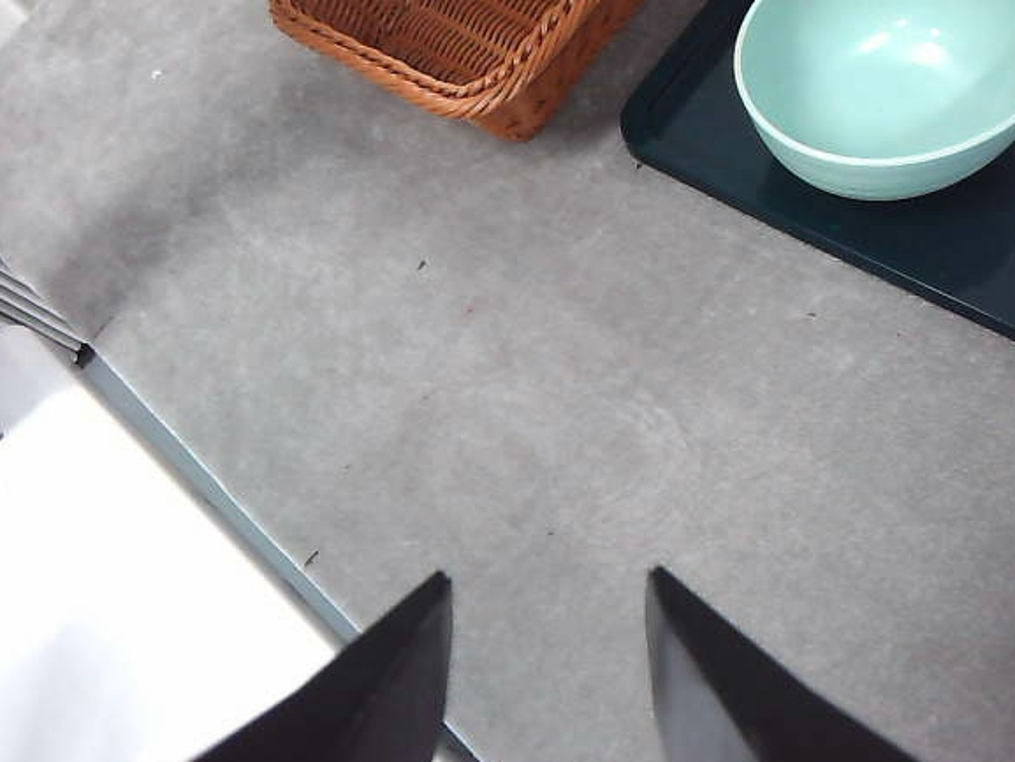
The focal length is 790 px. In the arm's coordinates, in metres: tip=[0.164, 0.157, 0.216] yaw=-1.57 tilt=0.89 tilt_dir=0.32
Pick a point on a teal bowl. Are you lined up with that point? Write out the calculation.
Teal bowl: at (885, 92)
Going straight down, the gripper lands at: (740, 716)
Offset right in the image ~ 0.092 m
Offset up in the image ~ 0.259 m
Image right, in the arm's axes = (cos(yaw), sin(yaw)) = (cos(-1.57), sin(-1.57)) = (0.001, -1.000)
Image up, in the arm's axes = (-sin(yaw), cos(yaw)) = (1.000, 0.001)
Move = offset right * image right + offset up * image up = 0.092 * (0.001, -1.000) + 0.259 * (1.000, 0.001) = (0.259, -0.092) m
Target = tip + move = (0.164, 0.157) + (0.259, -0.092) = (0.423, 0.065) m
Length of the move = sqrt(0.259**2 + (-0.092)**2) = 0.275 m
Lined up (within 0.02 m)? 0.275 >= 0.02, so no
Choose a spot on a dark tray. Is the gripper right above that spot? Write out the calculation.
Dark tray: at (998, 249)
Going straight down, the gripper lands at: (740, 716)
Offset right in the image ~ 0.119 m
Offset up in the image ~ 0.171 m
Image right, in the arm's axes = (cos(yaw), sin(yaw)) = (cos(-1.57), sin(-1.57)) = (0.001, -1.000)
Image up, in the arm's axes = (-sin(yaw), cos(yaw)) = (1.000, 0.001)
Move = offset right * image right + offset up * image up = 0.119 * (0.001, -1.000) + 0.171 * (1.000, 0.001) = (0.171, -0.119) m
Target = tip + move = (0.164, 0.157) + (0.171, -0.119) = (0.335, 0.038) m
Length of the move = sqrt(0.171**2 + (-0.119)**2) = 0.208 m
Lined up (within 0.02 m)? 0.208 >= 0.02, so no
